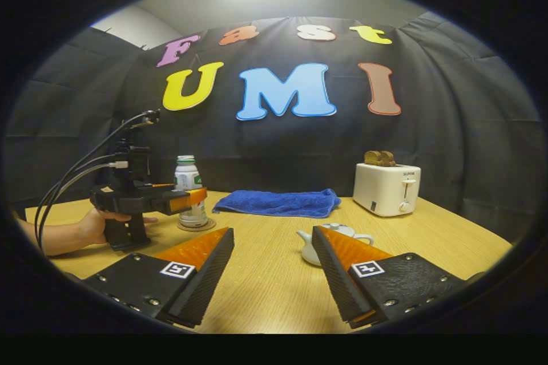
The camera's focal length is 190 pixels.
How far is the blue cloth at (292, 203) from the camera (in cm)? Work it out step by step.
True size: about 35.2 cm
Endpoints: (215, 205), (339, 203)
Size in the image = sqrt((339 - 215)^2 + (205 - 203)^2) = 124 px
Distance = focal length * true size / size in the image = 190 * 35.2 / 124 = 53.9 cm
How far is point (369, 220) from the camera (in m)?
0.381
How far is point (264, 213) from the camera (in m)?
0.485
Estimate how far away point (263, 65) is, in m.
0.614
